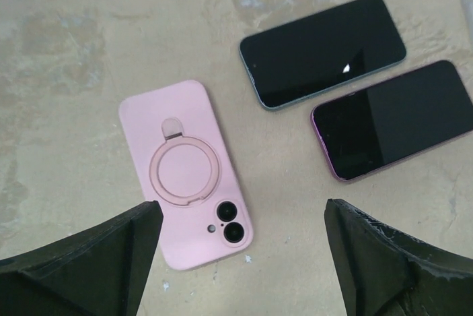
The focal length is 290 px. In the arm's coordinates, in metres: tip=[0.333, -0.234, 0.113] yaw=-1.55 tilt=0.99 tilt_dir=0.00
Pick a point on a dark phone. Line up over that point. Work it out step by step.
Dark phone: at (386, 122)
Spot straight below the gripper: (245, 205)
Offset right in the picture ≈ 0.123 m
Offset up in the picture ≈ 0.071 m
Picture right, in the arm's axes = (cos(yaw), sin(yaw)) = (cos(-1.55), sin(-1.55)) = (0.021, -1.000)
Picture up, in the arm's axes = (-sin(yaw), cos(yaw)) = (1.000, 0.021)
Move = offset right · picture right + offset up · picture up = 0.123 · (0.021, -1.000) + 0.071 · (1.000, 0.021) = (0.074, -0.122) m
Goal = tip + move = (0.333, -0.234) + (0.074, -0.122) = (0.407, -0.356) m
Distance to move = √(0.074² + (-0.122)²) = 0.143 m
Already lined up (within 0.02 m)? 0.143 ≥ 0.02, so no
